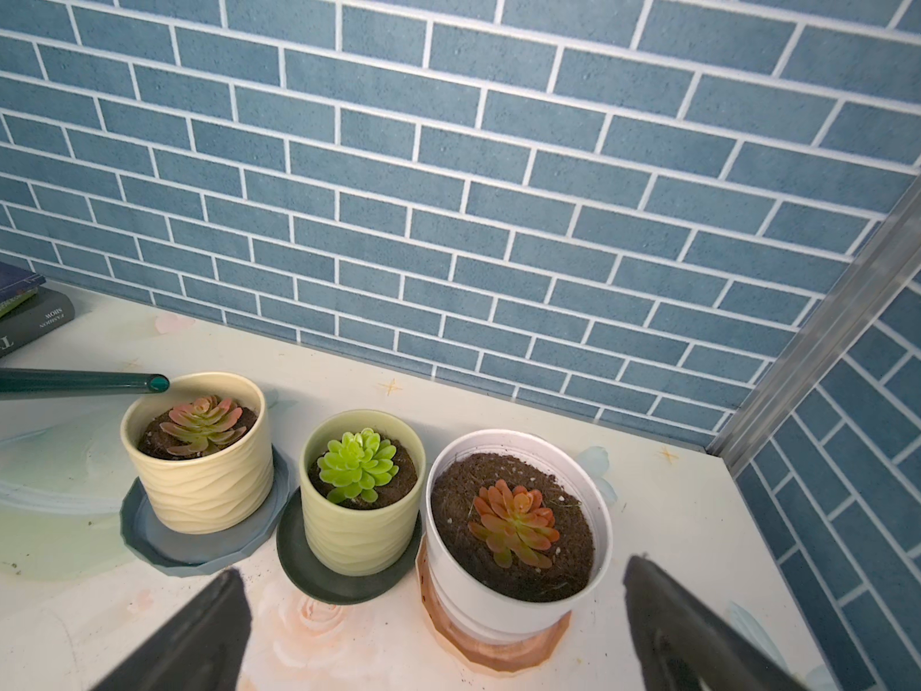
1. How far is the bright green succulent near column 358, row 469 from where the picture was taken (cm)? No need to be exact. Tell me briefly.
Roughly 31 cm.
2. Which way must you shift to be aligned with the bright green succulent near column 358, row 469: left or right? Answer in a sentence.
That's left.
